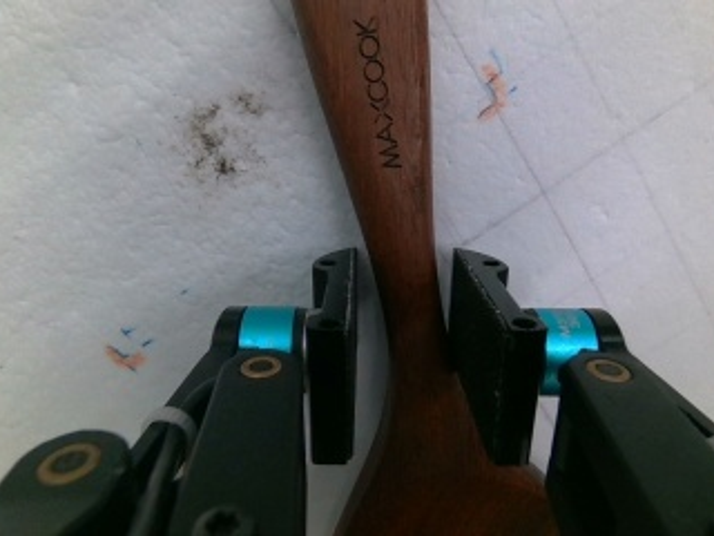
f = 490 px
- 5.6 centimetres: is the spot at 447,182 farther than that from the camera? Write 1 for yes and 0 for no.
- 1
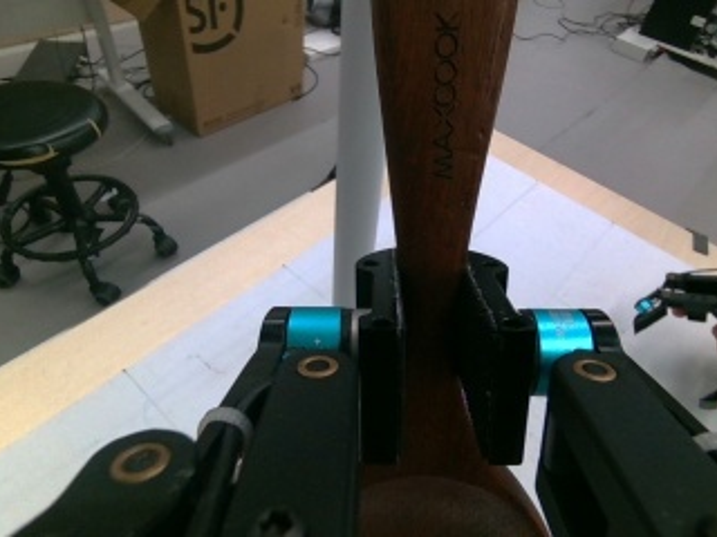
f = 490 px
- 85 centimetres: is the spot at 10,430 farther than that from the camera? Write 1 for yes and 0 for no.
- 0
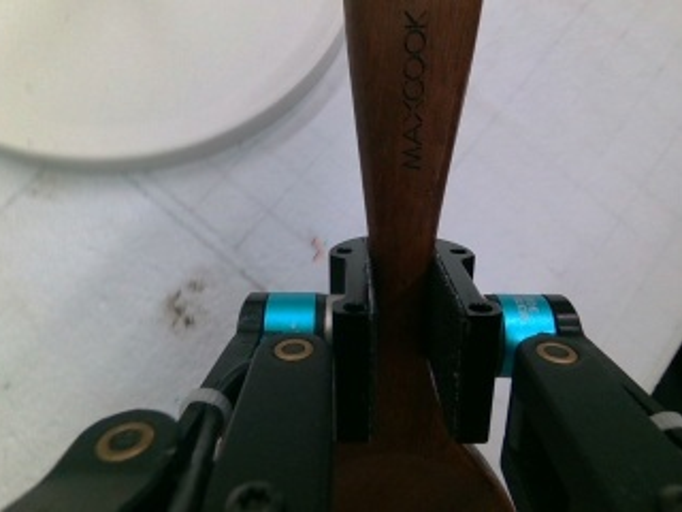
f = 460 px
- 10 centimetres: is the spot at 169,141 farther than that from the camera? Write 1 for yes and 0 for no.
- 1
